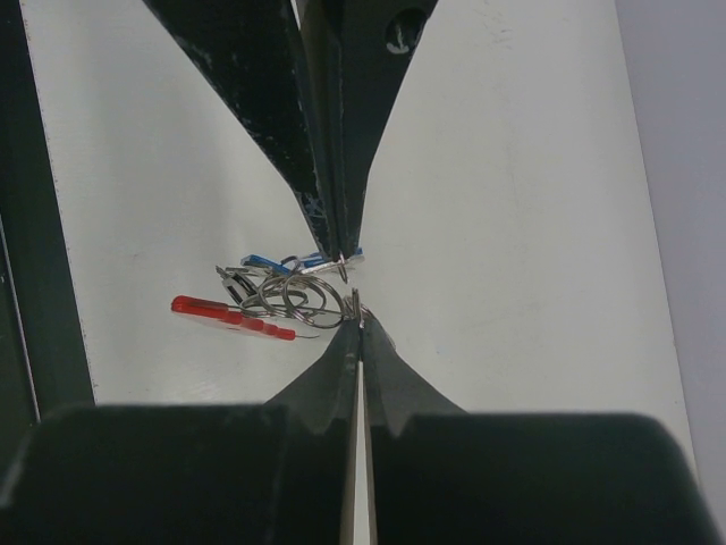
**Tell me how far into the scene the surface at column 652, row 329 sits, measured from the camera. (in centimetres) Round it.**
~60 cm

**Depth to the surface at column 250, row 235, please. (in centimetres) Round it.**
~37 cm

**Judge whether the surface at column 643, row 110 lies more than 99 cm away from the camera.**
No

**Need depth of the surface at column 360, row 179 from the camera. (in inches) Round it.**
~4 in

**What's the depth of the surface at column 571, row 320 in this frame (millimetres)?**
~530 mm

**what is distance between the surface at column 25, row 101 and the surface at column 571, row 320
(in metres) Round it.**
~0.56 m

